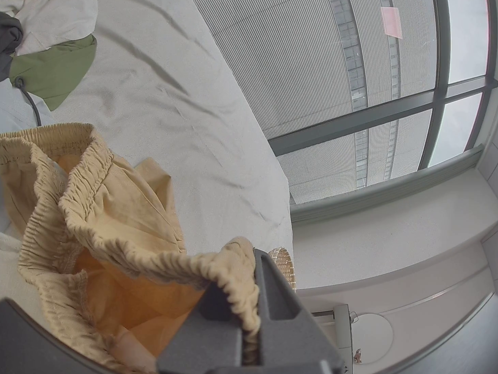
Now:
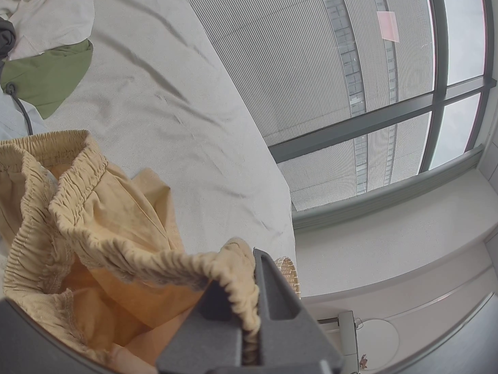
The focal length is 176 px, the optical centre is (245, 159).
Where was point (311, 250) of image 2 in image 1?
[308, 243]
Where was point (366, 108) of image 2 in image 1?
[367, 104]
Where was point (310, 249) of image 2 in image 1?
[308, 241]
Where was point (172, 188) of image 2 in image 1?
[172, 177]
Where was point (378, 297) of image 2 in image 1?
[373, 292]
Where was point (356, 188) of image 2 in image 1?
[355, 183]
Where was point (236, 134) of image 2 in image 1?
[235, 126]
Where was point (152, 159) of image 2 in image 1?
[154, 149]
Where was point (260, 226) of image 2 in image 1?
[258, 216]
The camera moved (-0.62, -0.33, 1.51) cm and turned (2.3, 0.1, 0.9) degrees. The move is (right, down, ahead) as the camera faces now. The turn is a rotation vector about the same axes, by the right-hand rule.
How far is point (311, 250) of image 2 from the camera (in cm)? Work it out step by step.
Same point in image 1: (308, 243)
Lens distortion: too large to triangulate
Estimated depth ≈ 178.6 cm
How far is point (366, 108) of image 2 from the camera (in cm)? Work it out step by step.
Same point in image 1: (367, 104)
Lens distortion: too large to triangulate
Estimated depth ≈ 128.7 cm
